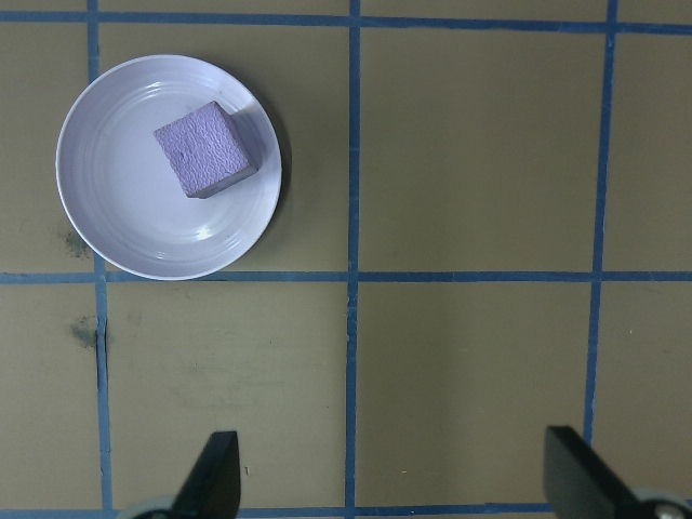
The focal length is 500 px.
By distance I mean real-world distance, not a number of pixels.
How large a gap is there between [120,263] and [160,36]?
0.212 metres

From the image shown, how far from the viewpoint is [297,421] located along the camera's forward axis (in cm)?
49.2

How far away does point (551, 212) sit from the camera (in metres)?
0.484

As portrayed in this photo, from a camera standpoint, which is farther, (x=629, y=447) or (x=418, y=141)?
(x=629, y=447)

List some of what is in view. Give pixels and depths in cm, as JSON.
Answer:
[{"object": "lavender plate", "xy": [142, 227], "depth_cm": 46.7}, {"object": "purple block", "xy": [207, 147], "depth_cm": 40.6}]

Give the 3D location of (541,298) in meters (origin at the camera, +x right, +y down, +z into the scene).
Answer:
(0.185, 0.042, 0.491)

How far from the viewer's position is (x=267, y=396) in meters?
0.489

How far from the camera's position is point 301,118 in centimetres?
47.0

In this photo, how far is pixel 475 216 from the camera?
482mm

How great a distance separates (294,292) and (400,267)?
105 millimetres

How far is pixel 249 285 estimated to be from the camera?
18.91 inches

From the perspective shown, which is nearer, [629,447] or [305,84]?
[305,84]

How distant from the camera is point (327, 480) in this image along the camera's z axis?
0.498 meters

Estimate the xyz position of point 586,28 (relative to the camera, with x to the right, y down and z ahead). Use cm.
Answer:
(22.2, -21.6, 47.3)

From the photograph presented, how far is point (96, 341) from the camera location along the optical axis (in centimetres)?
48.0

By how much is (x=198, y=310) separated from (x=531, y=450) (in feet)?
1.176

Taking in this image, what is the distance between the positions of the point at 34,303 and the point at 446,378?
40.4cm
